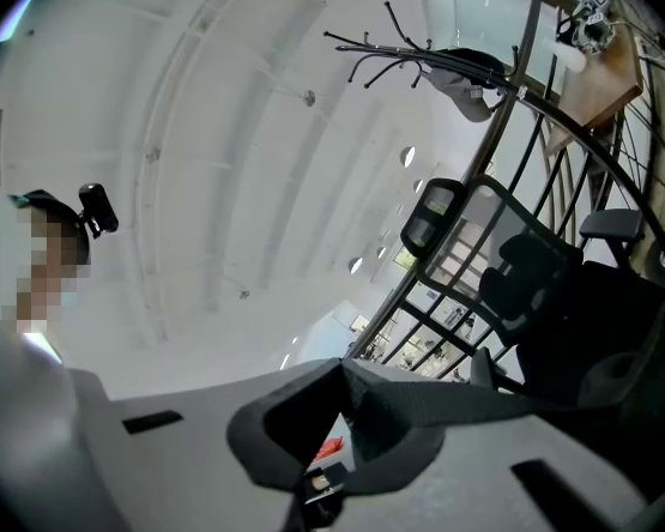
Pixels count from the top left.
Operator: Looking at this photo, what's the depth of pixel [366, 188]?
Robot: 471.5 cm.
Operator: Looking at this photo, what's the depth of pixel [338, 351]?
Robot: 608.9 cm.
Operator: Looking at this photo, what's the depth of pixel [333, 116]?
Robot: 287.7 cm.
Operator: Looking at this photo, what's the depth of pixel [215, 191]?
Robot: 215.9 cm.
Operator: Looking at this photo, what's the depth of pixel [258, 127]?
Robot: 208.5 cm.
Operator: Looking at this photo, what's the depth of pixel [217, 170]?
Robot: 203.1 cm.
